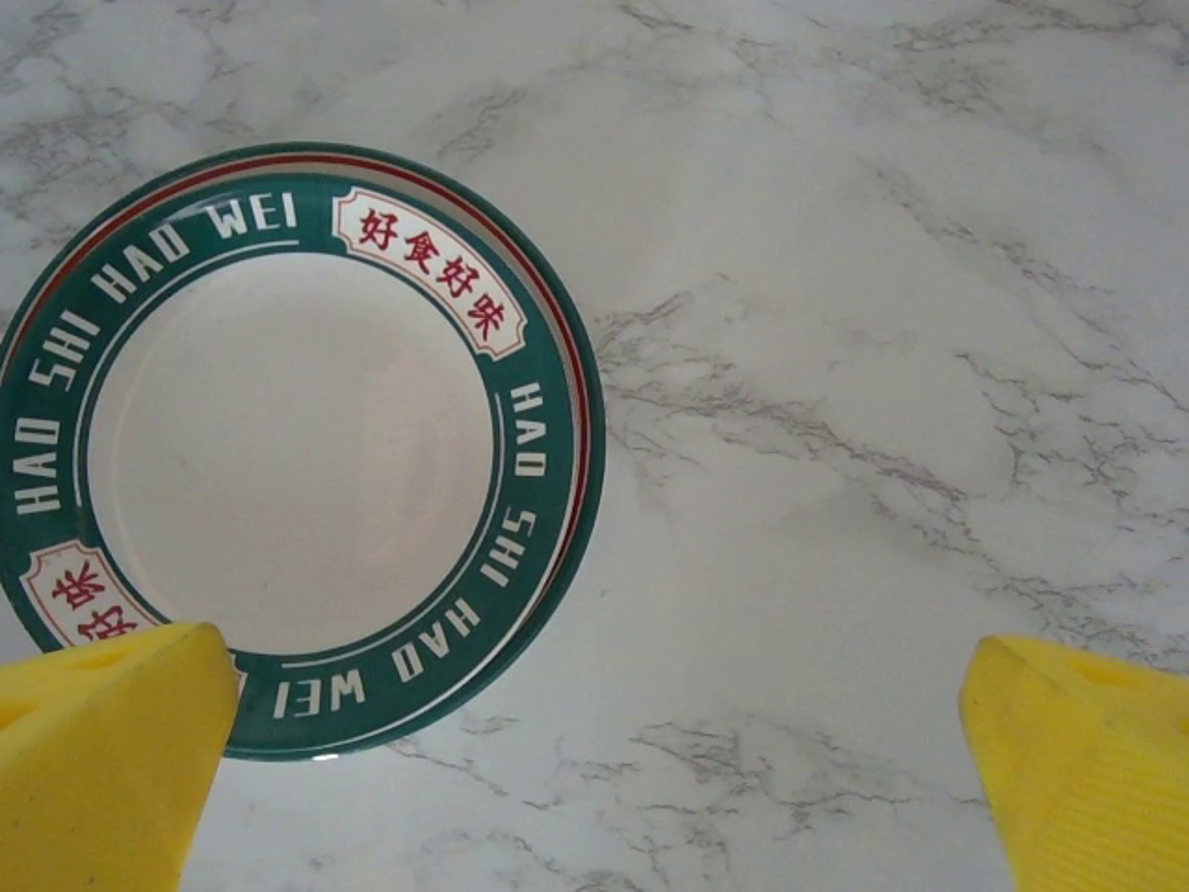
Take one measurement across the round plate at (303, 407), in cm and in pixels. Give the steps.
Actual size: about 19.6 cm
Edge pixels: (301, 144), (301, 757)
Apparent size = 757 - 144 = 613 px
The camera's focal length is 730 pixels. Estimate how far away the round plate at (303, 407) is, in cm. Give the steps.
Depth = focal length * actual size / apparent size = 730 * 19.6 / 613 = 23.3 cm
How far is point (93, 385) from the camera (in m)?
0.233
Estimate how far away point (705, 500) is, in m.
0.264
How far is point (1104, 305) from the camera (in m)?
0.277
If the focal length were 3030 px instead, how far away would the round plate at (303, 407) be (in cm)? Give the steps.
Depth = focal length * actual size / apparent size = 3030 * 19.6 / 613 = 96.9 cm
